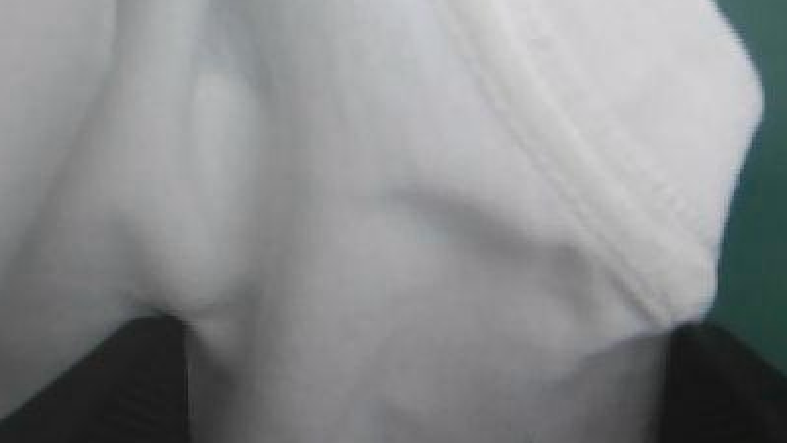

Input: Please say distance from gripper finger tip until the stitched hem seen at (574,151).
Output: 3.6 cm
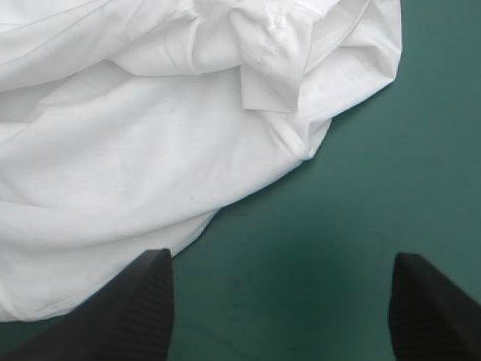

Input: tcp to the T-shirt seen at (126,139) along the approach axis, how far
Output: 17.8 cm
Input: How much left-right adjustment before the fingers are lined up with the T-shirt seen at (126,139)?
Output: 9.1 cm left
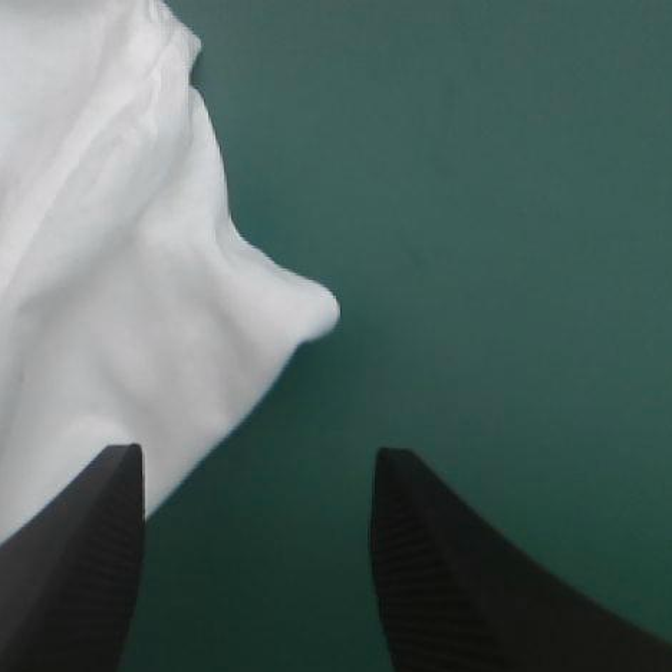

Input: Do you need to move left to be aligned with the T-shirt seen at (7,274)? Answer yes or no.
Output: Yes
